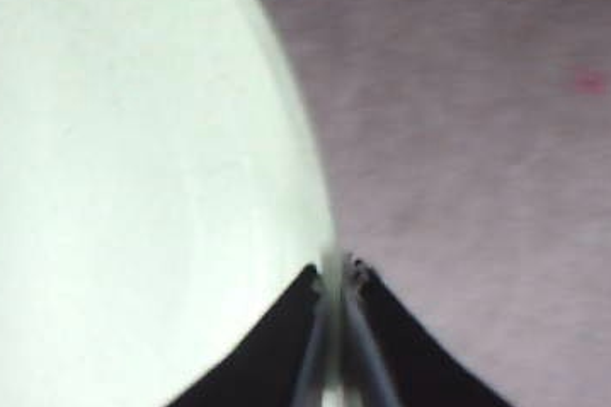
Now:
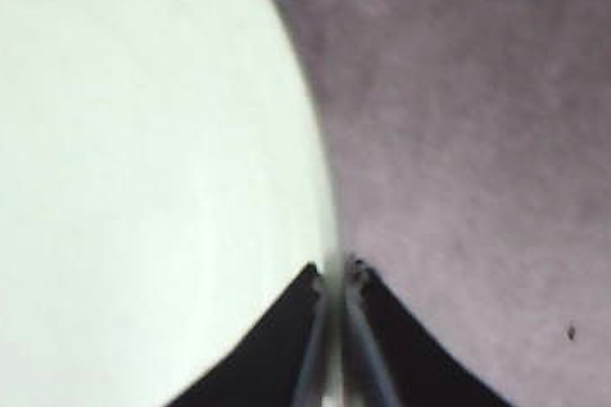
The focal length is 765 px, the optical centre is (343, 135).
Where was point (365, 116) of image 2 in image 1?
hidden
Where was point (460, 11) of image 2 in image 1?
hidden
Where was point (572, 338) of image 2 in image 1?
hidden
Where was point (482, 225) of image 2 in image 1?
hidden
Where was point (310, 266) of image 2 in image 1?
on the gripper
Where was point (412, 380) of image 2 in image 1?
on the gripper
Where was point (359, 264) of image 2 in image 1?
on the gripper
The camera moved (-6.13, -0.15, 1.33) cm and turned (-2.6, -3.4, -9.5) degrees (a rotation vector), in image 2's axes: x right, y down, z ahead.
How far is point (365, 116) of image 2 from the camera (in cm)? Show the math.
Match in image 1: hidden, so can't triangulate
Depth ~ 34.8 cm
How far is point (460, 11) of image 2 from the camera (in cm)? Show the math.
Match in image 1: hidden, so can't triangulate
Depth ~ 33.0 cm
